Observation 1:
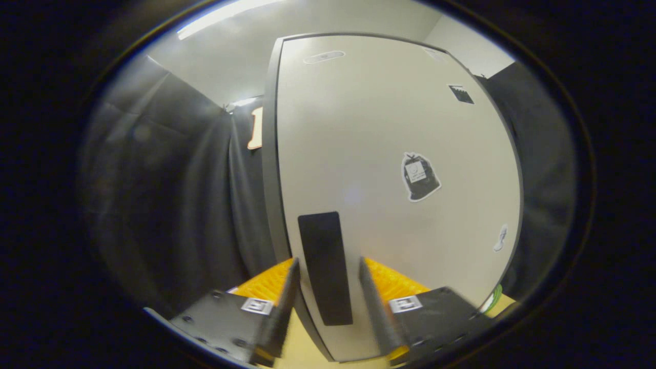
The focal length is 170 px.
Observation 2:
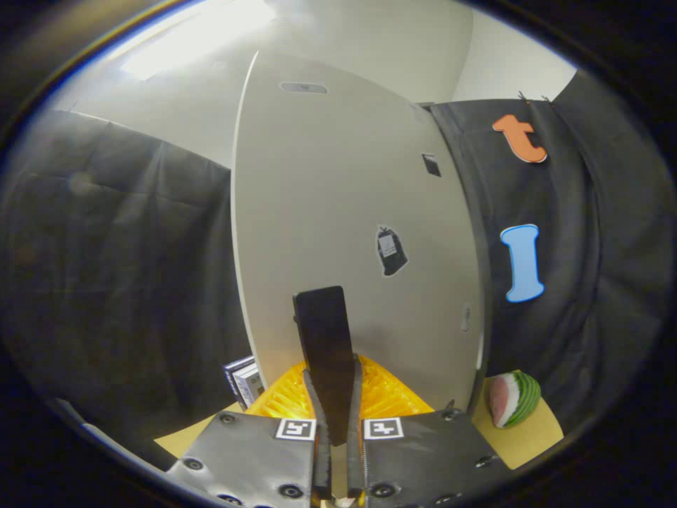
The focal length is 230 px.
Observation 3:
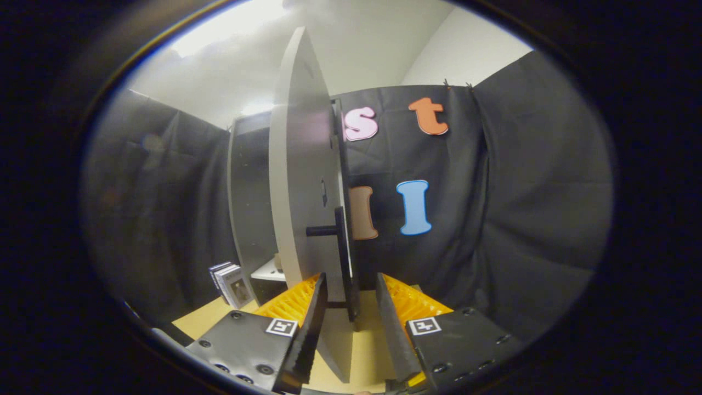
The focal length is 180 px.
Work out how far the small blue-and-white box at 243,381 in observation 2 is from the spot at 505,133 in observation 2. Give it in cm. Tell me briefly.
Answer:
roughly 133.2 cm
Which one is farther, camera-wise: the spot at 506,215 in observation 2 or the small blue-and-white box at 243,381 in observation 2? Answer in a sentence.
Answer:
The spot at 506,215 in observation 2 is deeper.
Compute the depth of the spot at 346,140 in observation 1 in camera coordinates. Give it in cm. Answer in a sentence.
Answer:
It's about 14.0 cm away.
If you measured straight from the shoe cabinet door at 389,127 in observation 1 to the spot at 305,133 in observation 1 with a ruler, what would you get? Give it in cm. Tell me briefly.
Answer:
Around 7.8 cm.
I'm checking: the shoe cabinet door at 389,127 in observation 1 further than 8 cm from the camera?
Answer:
Yes.
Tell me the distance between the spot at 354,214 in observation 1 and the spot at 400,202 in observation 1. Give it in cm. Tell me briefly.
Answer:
Around 4.1 cm.
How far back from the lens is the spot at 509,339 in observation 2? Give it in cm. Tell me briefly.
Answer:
Somewhere near 62.7 cm.
